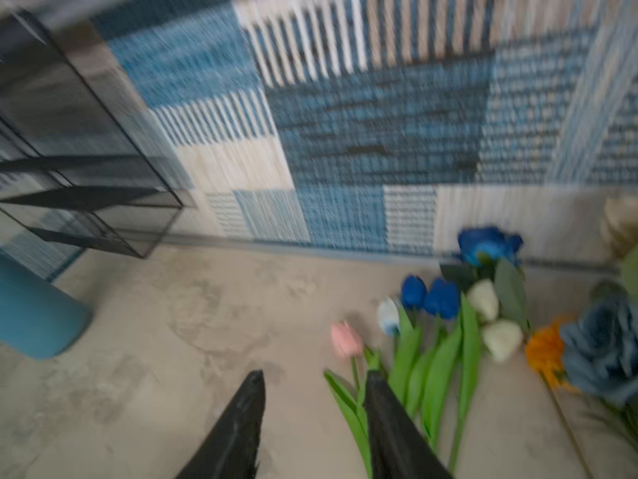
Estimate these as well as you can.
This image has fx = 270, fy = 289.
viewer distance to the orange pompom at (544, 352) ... 10 in
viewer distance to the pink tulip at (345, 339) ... 13 in
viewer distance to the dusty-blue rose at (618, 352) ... 8 in
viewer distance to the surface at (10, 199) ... 20 in
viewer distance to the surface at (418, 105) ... 12 in
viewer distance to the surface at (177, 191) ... 21 in
